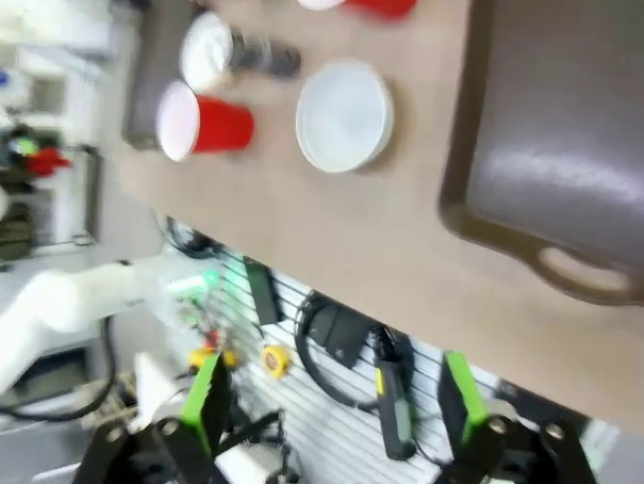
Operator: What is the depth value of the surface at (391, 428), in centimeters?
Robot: Roughly 54.5 cm.
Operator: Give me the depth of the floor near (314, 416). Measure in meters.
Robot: Maybe 0.714 m.
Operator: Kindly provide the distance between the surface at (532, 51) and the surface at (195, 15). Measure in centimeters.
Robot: Best guess: 58.9 cm.
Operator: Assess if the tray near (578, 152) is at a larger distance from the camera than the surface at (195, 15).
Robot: Nope
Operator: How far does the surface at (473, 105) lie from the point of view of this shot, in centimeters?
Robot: That's 31.8 cm.
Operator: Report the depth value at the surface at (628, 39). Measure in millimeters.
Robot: Roughly 219 mm.
